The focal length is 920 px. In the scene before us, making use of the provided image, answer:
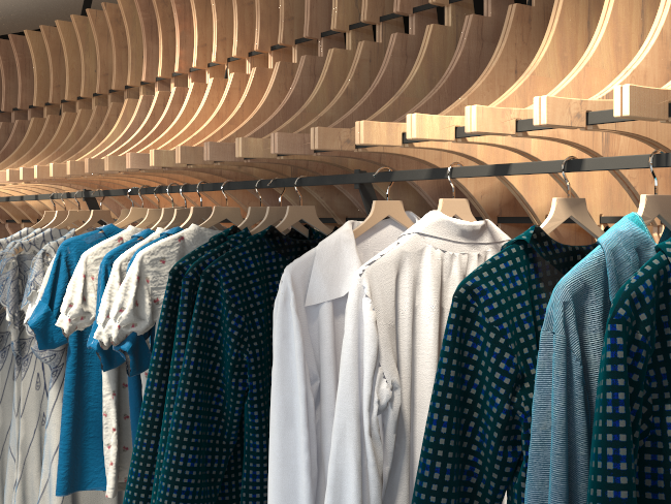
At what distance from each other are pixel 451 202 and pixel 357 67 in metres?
1.33

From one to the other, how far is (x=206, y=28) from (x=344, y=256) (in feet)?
8.23

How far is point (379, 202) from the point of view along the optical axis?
2.26 metres

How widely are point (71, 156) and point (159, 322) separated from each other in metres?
2.66

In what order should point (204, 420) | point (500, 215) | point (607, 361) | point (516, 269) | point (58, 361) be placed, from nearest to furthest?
point (607, 361)
point (516, 269)
point (204, 420)
point (500, 215)
point (58, 361)

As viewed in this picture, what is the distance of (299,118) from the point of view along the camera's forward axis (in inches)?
132

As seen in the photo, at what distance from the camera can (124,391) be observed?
3.23m

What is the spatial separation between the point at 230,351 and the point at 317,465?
40 centimetres

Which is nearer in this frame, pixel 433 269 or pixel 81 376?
pixel 433 269

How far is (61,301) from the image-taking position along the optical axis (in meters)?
3.19

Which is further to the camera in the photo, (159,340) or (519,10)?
(519,10)

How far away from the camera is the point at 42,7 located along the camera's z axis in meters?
6.32

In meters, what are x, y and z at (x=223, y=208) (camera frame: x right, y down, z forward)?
(-0.35, -0.14, 2.87)

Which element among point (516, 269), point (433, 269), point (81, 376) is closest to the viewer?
point (516, 269)

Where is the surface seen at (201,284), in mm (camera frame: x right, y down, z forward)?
(-348, 84, 2413)

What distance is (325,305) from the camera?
2.14 metres

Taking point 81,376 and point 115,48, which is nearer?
point 81,376

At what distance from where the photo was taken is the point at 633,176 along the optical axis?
85.5 inches

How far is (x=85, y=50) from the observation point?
5.36 meters

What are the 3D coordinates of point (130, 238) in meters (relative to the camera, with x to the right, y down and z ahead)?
(-0.71, -0.05, 3.21)

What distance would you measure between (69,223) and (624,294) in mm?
2871

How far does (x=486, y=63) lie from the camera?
289cm

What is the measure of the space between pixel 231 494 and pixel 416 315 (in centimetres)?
88
